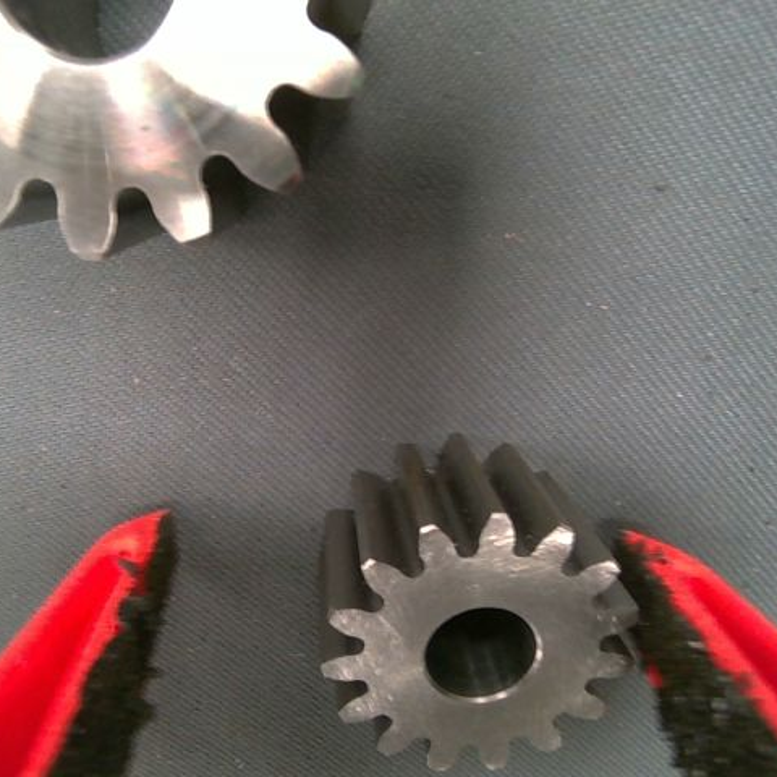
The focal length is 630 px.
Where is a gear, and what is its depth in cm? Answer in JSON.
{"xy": [452, 559], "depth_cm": 7.9}
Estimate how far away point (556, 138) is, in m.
0.09
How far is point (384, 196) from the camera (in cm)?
8.8
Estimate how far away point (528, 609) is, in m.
0.08
